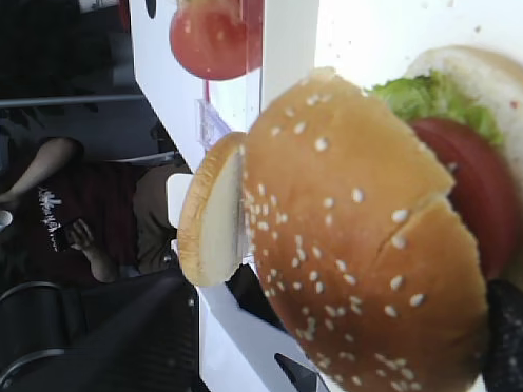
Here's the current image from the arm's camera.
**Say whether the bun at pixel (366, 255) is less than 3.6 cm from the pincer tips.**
yes

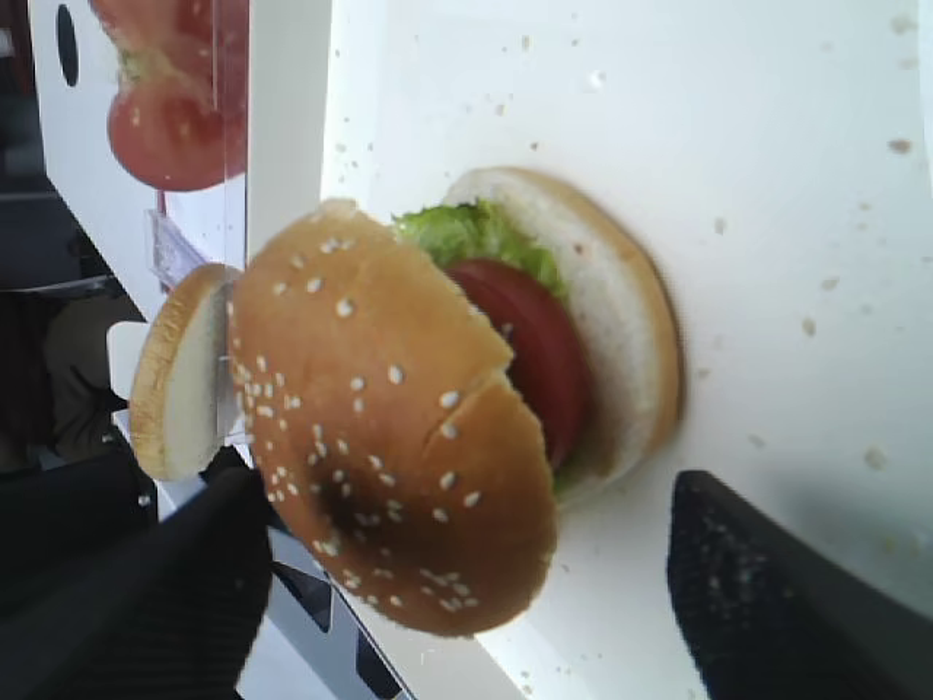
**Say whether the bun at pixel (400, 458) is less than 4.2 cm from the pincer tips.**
yes

